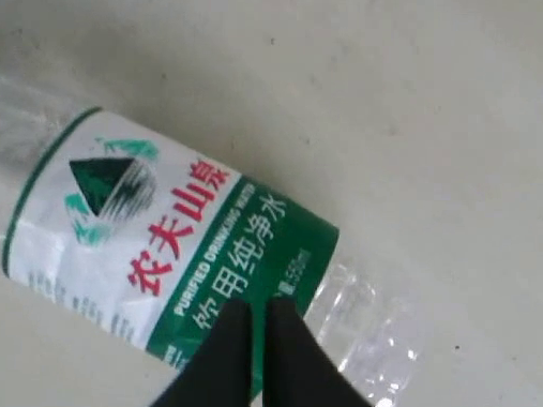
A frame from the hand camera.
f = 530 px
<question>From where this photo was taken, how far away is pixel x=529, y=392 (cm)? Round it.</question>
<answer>20 cm.</answer>
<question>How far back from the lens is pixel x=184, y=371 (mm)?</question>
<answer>85 mm.</answer>
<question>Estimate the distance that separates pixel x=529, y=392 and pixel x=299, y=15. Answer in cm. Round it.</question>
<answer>17 cm.</answer>
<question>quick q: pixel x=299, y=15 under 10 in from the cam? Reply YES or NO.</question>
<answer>YES.</answer>
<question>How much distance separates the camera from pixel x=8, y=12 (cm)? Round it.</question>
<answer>20 cm.</answer>
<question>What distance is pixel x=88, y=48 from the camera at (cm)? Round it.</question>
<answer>20 cm.</answer>
